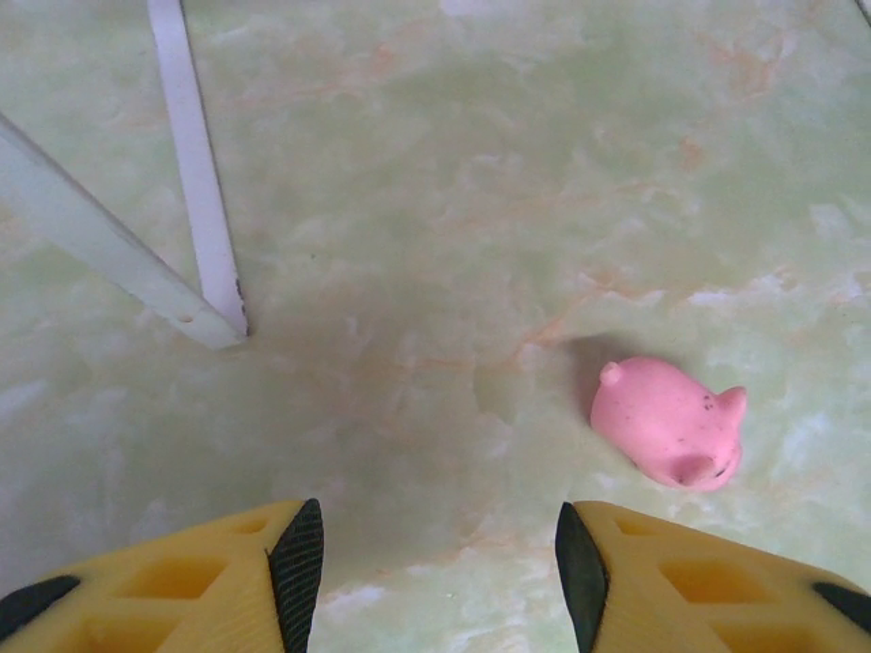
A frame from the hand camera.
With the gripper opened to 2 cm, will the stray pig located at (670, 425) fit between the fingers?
no
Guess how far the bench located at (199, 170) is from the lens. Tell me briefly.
The depth is 19 cm.
